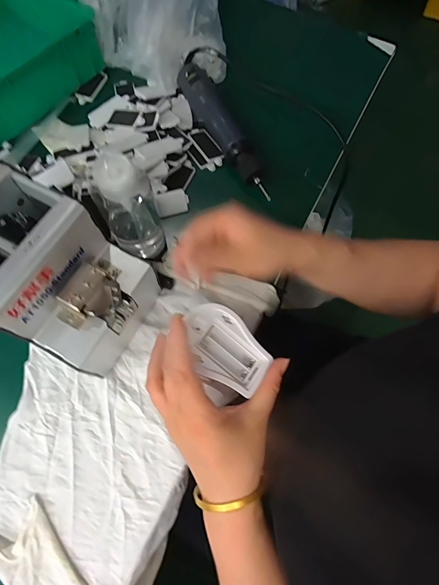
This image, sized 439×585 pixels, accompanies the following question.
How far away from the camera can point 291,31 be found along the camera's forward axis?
24.40 inches

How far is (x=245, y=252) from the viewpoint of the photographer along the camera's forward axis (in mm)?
305

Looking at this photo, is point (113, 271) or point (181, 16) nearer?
point (113, 271)

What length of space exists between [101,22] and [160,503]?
25.92 inches

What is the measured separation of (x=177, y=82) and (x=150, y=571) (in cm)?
66.6

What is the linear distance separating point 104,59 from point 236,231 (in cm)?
43.2

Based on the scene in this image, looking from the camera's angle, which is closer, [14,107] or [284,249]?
[284,249]

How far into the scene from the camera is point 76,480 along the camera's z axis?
33.1 cm

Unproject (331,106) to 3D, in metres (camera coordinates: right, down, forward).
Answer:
(0.240, -0.400, 0.679)

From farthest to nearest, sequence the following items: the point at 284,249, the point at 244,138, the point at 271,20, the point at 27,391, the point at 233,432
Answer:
the point at 271,20
the point at 244,138
the point at 27,391
the point at 284,249
the point at 233,432

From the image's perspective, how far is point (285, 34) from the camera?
2.057 ft

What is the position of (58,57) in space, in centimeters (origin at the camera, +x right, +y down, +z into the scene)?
(-23.3, -34.0, 45.8)

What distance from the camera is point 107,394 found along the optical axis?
1.162 feet

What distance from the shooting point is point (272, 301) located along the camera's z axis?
1.333 ft

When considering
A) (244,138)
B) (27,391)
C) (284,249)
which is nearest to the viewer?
(284,249)

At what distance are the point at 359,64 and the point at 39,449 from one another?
801 mm

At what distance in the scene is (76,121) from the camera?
1.599 ft

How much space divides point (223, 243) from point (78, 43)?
0.411m

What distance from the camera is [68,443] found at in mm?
341

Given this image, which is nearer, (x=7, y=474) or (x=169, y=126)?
(x=7, y=474)

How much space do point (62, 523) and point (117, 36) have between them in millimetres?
668

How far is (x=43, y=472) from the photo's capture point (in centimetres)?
33.2

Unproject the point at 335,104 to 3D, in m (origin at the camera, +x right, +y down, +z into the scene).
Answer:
(0.246, -0.401, 0.672)
